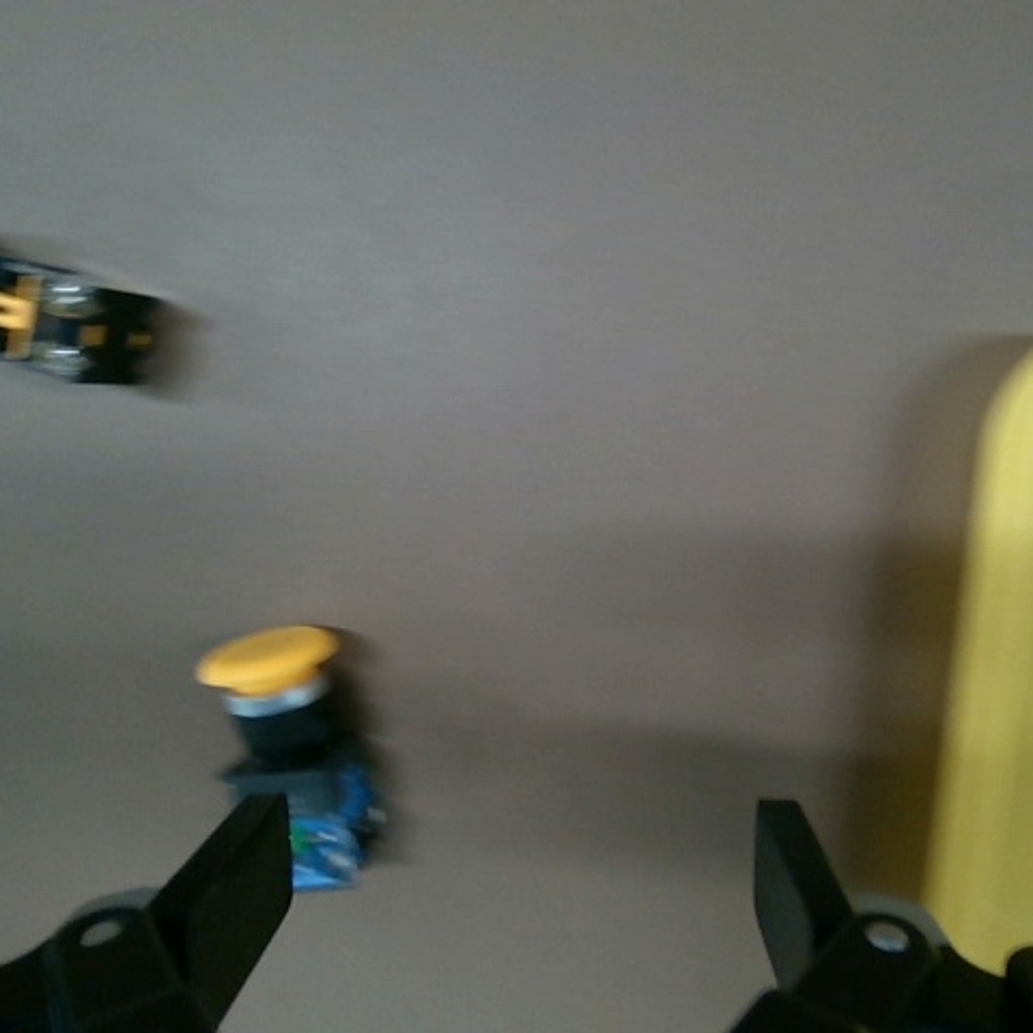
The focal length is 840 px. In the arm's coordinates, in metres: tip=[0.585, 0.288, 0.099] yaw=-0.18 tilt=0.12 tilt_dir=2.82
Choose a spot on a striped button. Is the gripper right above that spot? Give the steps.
Striped button: at (35, 310)
Spot straight below the gripper: (589, 673)
Offset right in the picture ≈ -0.154 m
Offset up in the picture ≈ 0.113 m
Picture right, in the arm's axes = (cos(yaw), sin(yaw)) = (cos(-0.18), sin(-0.18)) = (0.984, -0.179)
Picture up, in the arm's axes = (-sin(yaw), cos(yaw)) = (0.179, 0.984)
Move = offset right * picture right + offset up * picture up = -0.154 * (0.984, -0.179) + 0.113 * (0.179, 0.984) = (-0.131, 0.139) m
New position = tip + move = (0.585, 0.288) + (-0.131, 0.139) = (0.454, 0.427) m
Length of the move = sqrt((-0.131)^2 + 0.139^2) = 0.191 m
Lined up (within 0.02 m)? 0.191 >= 0.02, so no
